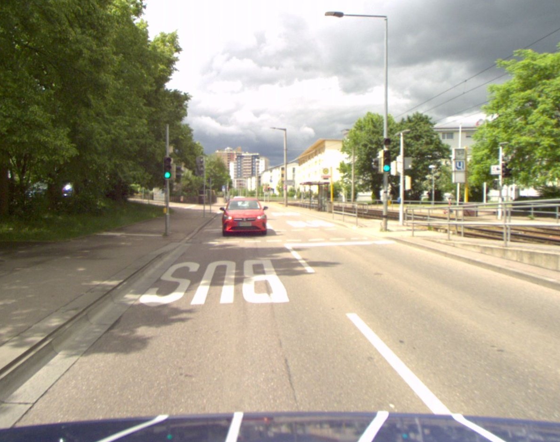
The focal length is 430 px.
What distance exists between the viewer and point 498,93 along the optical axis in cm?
2881

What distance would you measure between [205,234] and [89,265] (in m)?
8.93

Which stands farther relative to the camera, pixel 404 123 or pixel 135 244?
pixel 404 123

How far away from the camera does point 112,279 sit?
7667mm

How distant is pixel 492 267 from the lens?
367 inches

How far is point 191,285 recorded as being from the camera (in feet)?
26.2

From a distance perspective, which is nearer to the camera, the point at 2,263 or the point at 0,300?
the point at 0,300

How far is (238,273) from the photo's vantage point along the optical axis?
29.3 ft

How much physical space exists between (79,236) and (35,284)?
28.2 ft

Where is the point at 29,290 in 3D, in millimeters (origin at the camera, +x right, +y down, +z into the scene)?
(-4089, 1133, 6601)

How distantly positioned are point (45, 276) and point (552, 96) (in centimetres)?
2734

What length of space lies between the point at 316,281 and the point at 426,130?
48.6 metres

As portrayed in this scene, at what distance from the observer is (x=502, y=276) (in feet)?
28.0

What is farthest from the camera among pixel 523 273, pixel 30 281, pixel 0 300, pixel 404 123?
pixel 404 123

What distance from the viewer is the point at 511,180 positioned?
89.7 ft

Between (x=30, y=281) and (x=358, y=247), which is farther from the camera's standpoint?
(x=358, y=247)

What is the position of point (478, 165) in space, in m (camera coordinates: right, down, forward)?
(12.89, -3.78, 29.52)

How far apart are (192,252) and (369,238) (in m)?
6.90

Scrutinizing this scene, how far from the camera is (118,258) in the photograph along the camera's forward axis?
1011cm

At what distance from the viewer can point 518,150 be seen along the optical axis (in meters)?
26.0

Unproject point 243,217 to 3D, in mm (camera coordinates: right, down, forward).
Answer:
(-1546, -155, 16854)

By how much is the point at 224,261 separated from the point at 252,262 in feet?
2.34

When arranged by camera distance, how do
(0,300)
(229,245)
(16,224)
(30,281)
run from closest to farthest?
(0,300), (30,281), (229,245), (16,224)
